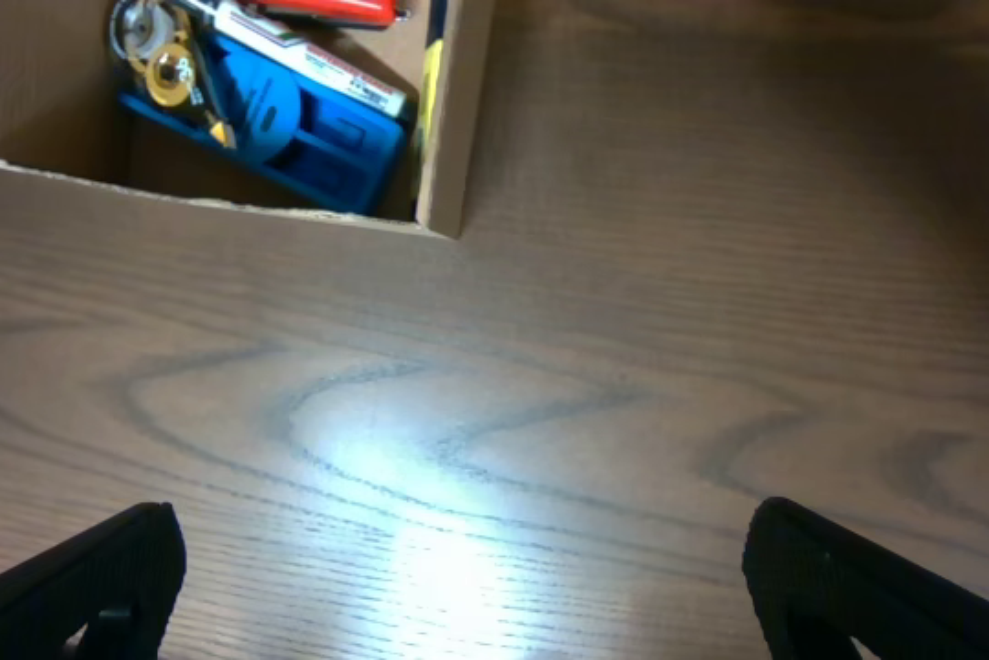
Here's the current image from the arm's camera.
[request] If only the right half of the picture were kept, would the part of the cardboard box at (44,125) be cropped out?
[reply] yes
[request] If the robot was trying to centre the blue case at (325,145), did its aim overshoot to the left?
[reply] no
